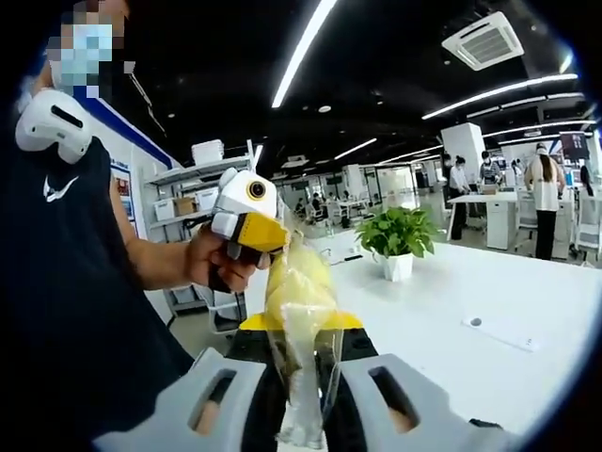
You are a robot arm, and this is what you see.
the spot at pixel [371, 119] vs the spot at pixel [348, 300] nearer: spot at pixel [348, 300]
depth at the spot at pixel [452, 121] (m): 3.7
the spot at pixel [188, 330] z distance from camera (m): 1.7
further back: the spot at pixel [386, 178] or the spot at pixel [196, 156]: spot at pixel [386, 178]
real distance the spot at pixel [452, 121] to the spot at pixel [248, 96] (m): 5.1
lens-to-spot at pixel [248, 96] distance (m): 2.4
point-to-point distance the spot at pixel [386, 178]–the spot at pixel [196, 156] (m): 5.1
